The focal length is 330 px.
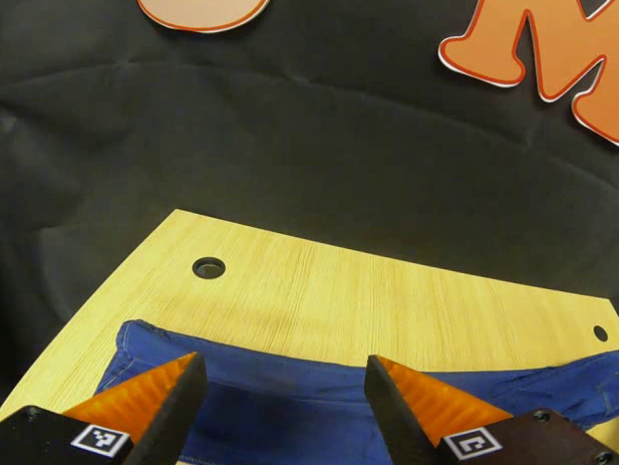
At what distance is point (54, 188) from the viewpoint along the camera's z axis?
54.2 centimetres

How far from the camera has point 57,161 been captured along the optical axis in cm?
51.1

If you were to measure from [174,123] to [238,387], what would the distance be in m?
0.469

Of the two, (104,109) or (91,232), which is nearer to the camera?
(104,109)

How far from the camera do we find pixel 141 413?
0.086 metres

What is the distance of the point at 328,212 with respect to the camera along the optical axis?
562 mm

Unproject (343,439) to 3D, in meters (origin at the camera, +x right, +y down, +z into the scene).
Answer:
(0.044, 0.270, 0.297)

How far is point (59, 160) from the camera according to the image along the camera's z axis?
20.20 inches

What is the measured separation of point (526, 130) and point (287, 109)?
1.142ft

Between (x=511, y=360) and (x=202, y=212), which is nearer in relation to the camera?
(x=511, y=360)

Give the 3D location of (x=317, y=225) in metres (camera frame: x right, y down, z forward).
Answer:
(0.015, -0.015, 0.590)

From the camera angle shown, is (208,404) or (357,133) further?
(357,133)

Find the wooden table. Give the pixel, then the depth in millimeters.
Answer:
[349,303], 514 millimeters

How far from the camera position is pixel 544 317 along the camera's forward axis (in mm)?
540

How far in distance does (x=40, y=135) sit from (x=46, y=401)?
0.563m

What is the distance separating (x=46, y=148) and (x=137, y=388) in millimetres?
666

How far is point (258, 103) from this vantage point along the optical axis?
42.9cm

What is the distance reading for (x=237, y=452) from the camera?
10.36 inches

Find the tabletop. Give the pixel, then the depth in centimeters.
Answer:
(208, 267), 53.5 centimeters
